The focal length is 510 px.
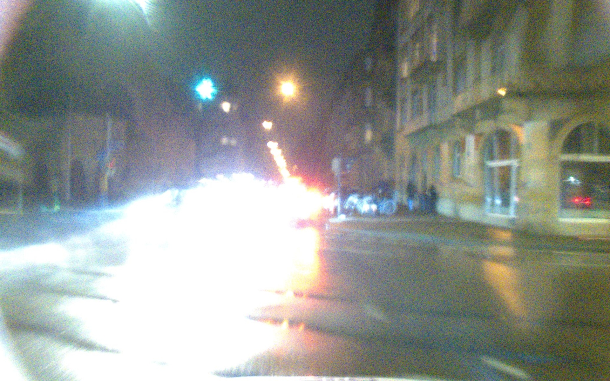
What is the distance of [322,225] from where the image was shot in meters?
31.0

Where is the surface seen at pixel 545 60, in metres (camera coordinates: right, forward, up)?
(8.11, 17.62, 4.17)

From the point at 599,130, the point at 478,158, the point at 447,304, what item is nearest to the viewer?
the point at 447,304

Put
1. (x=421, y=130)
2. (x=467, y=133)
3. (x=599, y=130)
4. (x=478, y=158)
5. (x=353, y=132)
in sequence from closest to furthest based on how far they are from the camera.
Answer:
(x=599, y=130), (x=478, y=158), (x=467, y=133), (x=421, y=130), (x=353, y=132)

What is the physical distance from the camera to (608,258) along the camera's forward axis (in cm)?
1696

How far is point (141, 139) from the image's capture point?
59.9 metres

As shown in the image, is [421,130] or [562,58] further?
[421,130]

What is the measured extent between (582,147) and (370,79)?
119 feet

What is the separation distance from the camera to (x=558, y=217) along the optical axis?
17.6m

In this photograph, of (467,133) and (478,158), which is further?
(467,133)

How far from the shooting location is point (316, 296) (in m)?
7.06

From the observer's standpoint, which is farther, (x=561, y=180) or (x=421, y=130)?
(x=421, y=130)

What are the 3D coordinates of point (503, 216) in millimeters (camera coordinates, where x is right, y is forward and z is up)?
(7661, 20327, -1093)

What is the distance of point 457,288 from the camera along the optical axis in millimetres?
7810

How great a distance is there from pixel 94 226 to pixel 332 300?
4213 cm

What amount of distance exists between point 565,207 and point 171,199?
520 inches

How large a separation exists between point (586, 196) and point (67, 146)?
1480 inches

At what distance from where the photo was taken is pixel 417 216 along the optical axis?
989 inches

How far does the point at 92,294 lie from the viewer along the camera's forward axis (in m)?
7.05

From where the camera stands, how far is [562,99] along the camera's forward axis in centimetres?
1748

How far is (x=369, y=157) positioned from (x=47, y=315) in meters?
47.9

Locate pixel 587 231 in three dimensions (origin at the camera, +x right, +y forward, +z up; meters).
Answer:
(9.30, 17.21, -1.40)

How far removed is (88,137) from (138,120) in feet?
55.8
